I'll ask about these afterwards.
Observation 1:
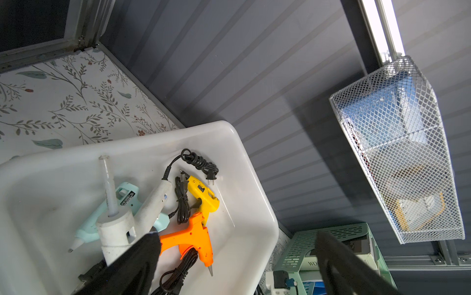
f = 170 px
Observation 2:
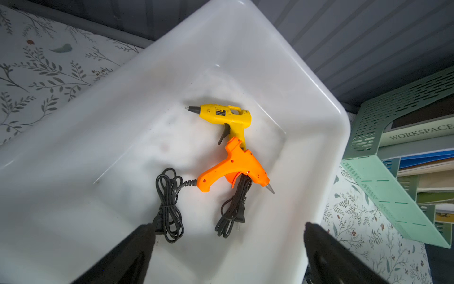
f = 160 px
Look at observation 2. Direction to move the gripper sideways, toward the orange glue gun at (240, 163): right.
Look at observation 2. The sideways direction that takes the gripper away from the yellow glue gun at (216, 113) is right.
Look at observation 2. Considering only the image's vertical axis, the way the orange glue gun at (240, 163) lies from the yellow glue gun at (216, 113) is down.
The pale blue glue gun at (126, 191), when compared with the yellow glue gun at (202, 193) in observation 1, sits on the left.
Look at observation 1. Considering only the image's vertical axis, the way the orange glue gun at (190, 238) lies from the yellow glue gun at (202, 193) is down.
